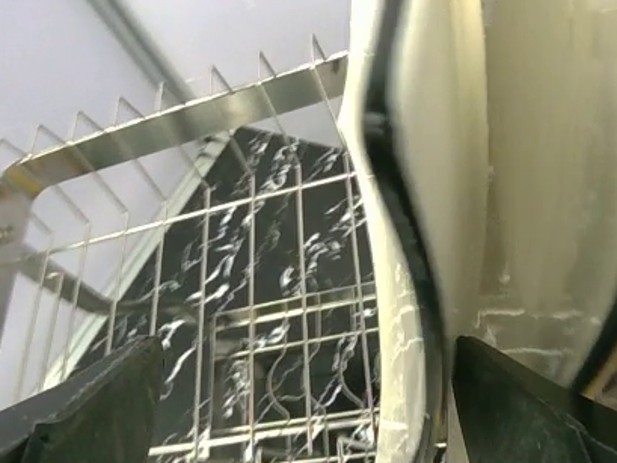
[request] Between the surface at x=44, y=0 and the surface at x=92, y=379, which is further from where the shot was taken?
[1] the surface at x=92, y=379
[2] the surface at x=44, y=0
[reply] [2]
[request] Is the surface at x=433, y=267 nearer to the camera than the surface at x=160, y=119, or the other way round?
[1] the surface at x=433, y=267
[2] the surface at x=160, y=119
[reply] [1]
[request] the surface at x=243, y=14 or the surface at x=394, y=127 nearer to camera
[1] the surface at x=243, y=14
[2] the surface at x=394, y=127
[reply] [2]
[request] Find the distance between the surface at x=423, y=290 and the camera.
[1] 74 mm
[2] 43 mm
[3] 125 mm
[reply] [1]
